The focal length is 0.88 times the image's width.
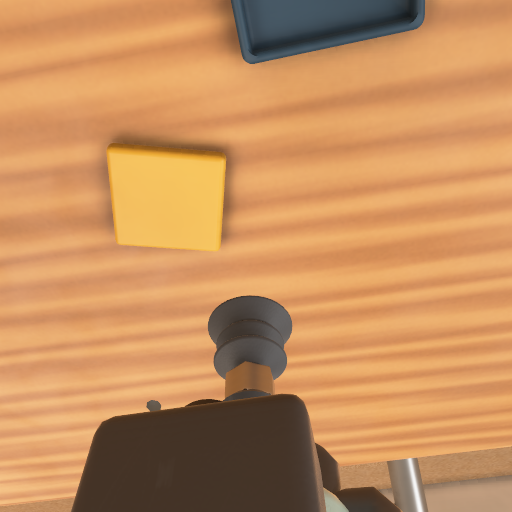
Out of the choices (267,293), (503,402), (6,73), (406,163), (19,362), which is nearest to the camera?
(6,73)

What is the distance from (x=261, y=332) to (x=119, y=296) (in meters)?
0.095

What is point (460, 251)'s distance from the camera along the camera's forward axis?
18.4cm

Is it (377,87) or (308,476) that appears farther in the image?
(377,87)

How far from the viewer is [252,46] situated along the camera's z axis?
0.438 ft

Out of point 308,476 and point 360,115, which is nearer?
point 308,476

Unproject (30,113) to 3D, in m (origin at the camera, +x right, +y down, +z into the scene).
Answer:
(-0.073, -0.046, 0.148)

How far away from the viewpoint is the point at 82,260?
0.183 meters

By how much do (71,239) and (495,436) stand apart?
255 mm

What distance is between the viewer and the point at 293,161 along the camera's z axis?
0.522 ft

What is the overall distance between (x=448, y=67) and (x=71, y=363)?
0.665 ft

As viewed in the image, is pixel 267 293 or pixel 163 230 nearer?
pixel 163 230

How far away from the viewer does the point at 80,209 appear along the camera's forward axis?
0.555 ft

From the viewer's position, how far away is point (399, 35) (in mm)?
135

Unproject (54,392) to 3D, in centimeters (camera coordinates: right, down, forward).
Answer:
(-10.4, 7.0, 23.4)

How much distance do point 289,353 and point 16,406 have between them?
0.487 feet

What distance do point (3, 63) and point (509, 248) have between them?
0.193 metres

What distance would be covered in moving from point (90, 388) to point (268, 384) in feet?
0.504

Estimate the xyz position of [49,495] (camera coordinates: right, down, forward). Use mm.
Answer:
(-136, 157, 298)

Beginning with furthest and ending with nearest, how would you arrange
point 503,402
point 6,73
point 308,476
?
point 503,402, point 6,73, point 308,476

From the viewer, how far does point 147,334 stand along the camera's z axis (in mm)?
209

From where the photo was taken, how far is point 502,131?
6.05 inches

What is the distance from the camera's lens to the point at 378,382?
0.233m
